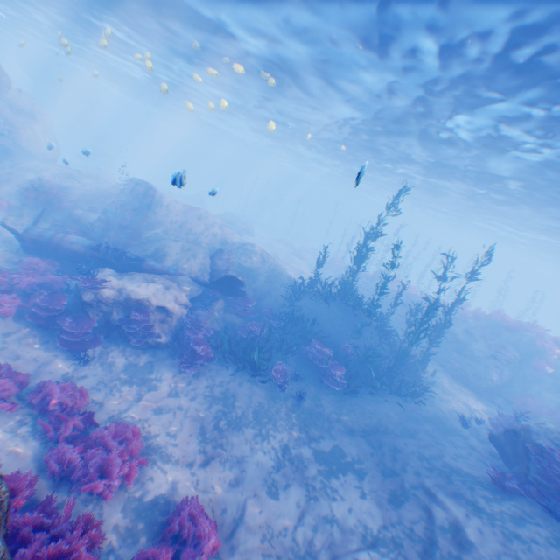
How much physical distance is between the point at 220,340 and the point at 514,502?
36.0ft

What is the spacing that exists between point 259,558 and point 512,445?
8607mm

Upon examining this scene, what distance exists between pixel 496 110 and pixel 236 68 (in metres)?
13.5

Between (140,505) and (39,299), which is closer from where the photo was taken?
(140,505)

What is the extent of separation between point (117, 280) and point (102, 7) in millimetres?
18384

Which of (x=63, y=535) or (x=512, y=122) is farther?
(x=512, y=122)

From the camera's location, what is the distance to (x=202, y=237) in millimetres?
18828

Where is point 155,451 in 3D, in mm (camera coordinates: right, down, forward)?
(-3521, 4855, 7906)

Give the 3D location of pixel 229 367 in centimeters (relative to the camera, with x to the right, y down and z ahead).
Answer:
(-213, 369, 1188)

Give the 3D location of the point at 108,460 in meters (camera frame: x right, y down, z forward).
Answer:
(-4.01, 4.22, 6.54)

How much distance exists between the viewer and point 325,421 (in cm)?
1034

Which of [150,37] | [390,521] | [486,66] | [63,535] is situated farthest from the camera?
[150,37]

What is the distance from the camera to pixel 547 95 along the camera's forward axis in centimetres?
983

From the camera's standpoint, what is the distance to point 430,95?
1271 centimetres

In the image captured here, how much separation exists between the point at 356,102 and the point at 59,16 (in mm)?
25235

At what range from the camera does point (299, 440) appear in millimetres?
9367

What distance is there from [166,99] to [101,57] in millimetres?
9964

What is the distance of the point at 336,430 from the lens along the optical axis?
10.0 metres

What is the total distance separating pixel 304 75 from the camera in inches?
616

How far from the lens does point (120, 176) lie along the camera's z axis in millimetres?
43906

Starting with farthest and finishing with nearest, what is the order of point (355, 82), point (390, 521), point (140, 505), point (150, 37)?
point (150, 37), point (355, 82), point (390, 521), point (140, 505)

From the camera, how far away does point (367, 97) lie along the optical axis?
15.2 metres

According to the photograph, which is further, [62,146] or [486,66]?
[62,146]
